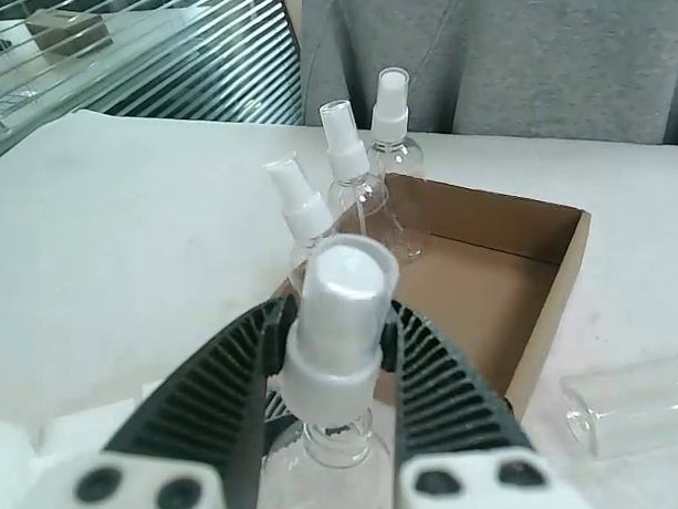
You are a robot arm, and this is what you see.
depth check: the surface at column 223, row 439 vs the surface at column 604, row 492, which is farther
=> surface at column 604, row 492
In this photo, does the surface at column 116, row 505 lie less than 51 millimetres from the point the shot was taken from? (yes/no)
=> No.
The surface at column 319, row 87 — depth, in mm?
=> 542
how far away is the surface at column 116, row 505 from the surface at column 497, row 433
I need it in mm.
=> 61
Tell me the distance between the surface at column 604, row 492 and the surface at column 319, row 283. I need it in mm.
=> 229
how far behind the surface at column 319, row 283, depth-wise, is the surface at column 612, row 475, in mm?
=> 145
How far off is the surface at column 497, row 433 from whoever took this picture, in mm?
=> 87
Find the real distance, not the image one, between the surface at column 612, row 475 and the surface at column 223, row 439. I need it in mm.
=> 252
